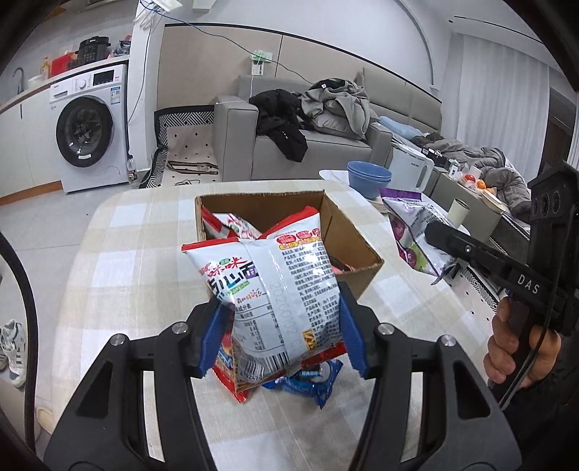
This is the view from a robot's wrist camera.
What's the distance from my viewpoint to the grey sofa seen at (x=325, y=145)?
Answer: 1.659 m
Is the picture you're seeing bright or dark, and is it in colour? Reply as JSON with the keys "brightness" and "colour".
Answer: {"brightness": "bright", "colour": true}
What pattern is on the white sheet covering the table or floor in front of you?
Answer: It is covered in small dark marks scattered over a white background.
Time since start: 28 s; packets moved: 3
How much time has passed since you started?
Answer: 28 seconds
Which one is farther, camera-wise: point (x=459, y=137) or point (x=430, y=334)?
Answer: point (x=459, y=137)
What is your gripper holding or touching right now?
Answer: A shiny silver and red packet
